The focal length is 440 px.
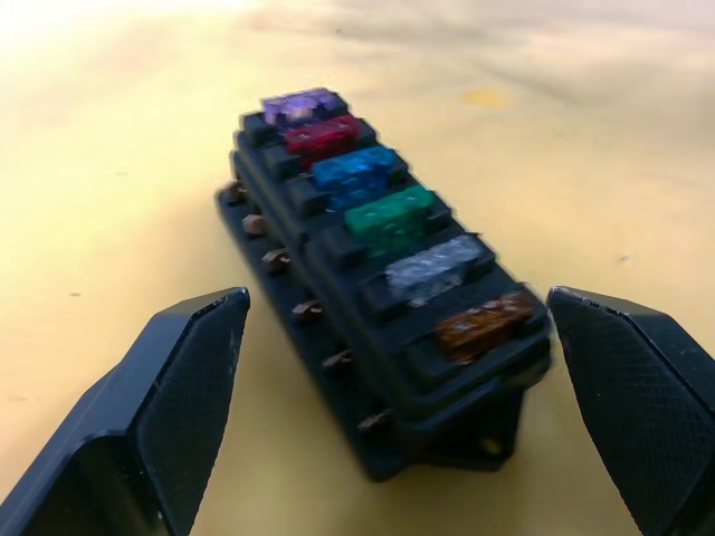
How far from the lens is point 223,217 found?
0.494 ft

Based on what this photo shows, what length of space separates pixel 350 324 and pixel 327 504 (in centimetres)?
3.9

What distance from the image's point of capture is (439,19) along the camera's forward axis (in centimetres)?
25.8

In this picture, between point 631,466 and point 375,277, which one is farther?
point 375,277

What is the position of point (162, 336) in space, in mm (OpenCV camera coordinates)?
(-31, 11, 71)

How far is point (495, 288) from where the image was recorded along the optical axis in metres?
0.099

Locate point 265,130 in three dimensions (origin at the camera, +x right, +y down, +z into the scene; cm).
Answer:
(-2.7, -4.1, 13.2)

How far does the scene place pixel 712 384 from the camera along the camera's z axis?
6.1cm

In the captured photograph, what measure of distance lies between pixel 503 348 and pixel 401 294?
25 mm

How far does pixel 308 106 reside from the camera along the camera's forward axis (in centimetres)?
13.7

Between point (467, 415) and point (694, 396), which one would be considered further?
point (467, 415)

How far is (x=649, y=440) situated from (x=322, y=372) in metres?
0.068

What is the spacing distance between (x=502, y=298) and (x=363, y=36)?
20.0 cm

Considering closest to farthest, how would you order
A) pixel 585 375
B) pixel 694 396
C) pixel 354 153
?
pixel 694 396 → pixel 585 375 → pixel 354 153

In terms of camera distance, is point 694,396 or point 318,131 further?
point 318,131

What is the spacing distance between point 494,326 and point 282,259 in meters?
0.062

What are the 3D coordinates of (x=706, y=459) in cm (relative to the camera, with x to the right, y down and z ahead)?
(4.6, 2.6, 5.8)

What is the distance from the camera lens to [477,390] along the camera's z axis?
9.2cm

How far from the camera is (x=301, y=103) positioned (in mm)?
137

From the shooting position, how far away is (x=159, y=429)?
61mm

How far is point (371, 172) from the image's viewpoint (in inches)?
4.54

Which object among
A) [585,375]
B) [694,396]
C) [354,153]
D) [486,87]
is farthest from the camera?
[486,87]
